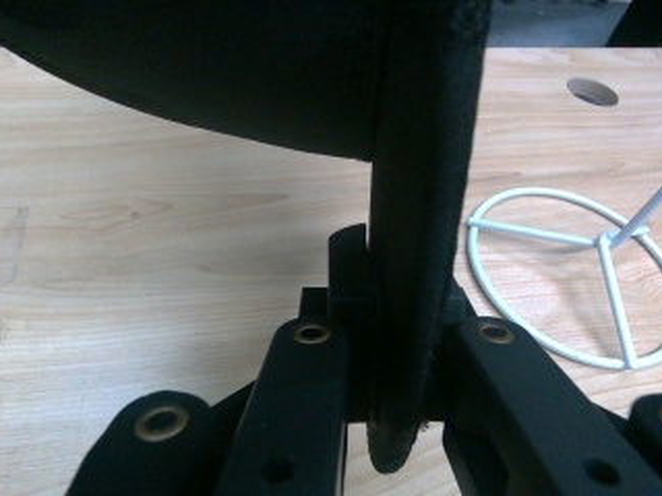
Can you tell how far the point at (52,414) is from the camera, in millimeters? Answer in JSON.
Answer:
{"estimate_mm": 191}
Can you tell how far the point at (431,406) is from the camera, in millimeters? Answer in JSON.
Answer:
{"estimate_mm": 84}
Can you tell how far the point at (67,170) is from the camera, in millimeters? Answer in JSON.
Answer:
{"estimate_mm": 283}
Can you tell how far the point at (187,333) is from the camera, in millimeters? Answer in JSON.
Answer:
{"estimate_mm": 222}
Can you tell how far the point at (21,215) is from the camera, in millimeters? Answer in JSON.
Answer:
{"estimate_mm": 256}
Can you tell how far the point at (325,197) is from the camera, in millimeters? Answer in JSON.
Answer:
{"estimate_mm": 295}
